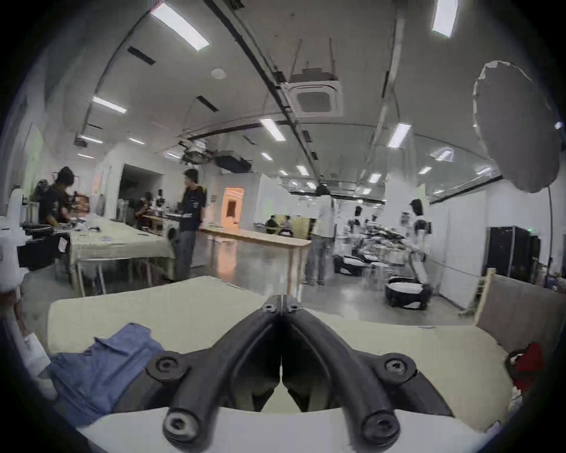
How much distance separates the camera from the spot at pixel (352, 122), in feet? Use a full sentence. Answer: The spot at pixel (352, 122) lies at roughly 17ft from the camera.
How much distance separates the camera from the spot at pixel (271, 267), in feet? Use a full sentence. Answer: The spot at pixel (271, 267) lies at roughly 12ft from the camera.
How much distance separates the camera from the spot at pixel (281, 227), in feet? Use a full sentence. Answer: The spot at pixel (281, 227) lies at roughly 24ft from the camera.
